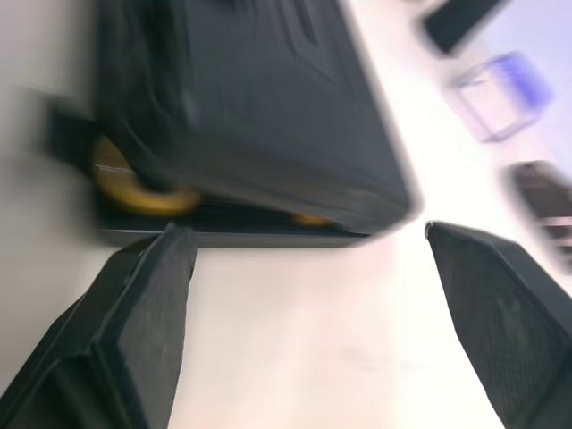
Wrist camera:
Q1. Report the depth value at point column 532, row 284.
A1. Its depth is about 61 millimetres.

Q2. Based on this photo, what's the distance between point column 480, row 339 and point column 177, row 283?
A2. Estimated: 69 millimetres.

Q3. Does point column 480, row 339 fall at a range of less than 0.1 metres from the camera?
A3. Yes.

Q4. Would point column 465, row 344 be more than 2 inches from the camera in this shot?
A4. Yes.

